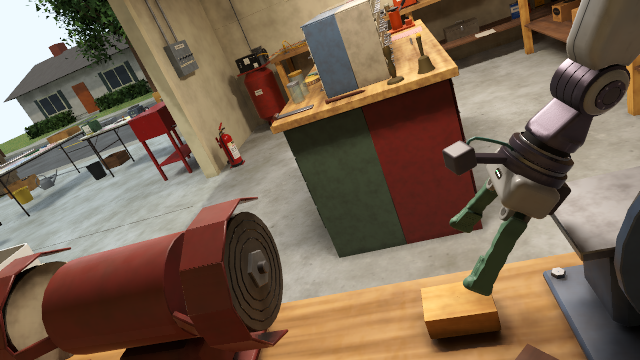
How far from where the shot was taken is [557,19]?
3673 millimetres

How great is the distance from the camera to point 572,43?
0.336 m

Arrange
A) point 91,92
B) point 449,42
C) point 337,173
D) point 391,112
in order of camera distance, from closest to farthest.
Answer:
1. point 391,112
2. point 337,173
3. point 449,42
4. point 91,92

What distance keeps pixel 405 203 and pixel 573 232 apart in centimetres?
160.3

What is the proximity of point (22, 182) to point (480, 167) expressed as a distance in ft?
30.143

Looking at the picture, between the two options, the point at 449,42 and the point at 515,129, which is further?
the point at 449,42

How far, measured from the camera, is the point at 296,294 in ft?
6.854

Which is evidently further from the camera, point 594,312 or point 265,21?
point 265,21

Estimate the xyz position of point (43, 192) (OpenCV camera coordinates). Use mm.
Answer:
(-5419, 245, 7512)

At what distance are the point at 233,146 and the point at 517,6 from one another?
3.585 meters

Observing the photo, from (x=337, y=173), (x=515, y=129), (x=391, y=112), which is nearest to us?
(x=391, y=112)

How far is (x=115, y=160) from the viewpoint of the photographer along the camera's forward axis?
7.015 meters

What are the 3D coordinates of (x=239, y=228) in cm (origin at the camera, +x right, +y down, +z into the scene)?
(-9.9, 6.0, 47.3)

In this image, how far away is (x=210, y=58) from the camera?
4.983 meters

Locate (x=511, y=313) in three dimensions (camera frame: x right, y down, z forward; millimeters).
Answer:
(254, 177, 508)

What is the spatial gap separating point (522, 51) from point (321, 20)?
3521mm

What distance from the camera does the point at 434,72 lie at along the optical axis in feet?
5.367

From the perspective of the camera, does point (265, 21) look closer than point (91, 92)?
Yes

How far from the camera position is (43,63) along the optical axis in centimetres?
2746.5

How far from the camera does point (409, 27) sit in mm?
2938

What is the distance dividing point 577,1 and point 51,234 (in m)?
6.307

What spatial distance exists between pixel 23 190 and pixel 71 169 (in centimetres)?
170.6

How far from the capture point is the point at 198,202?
12.745 feet
